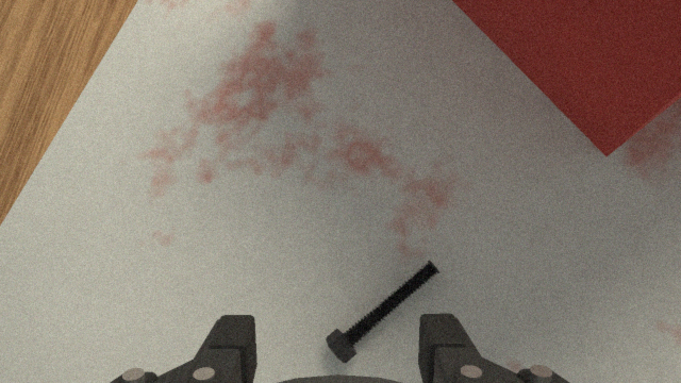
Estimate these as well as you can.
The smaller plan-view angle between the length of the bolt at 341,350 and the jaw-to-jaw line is 39°.
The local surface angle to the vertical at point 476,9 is 0°.
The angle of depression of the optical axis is 75°.
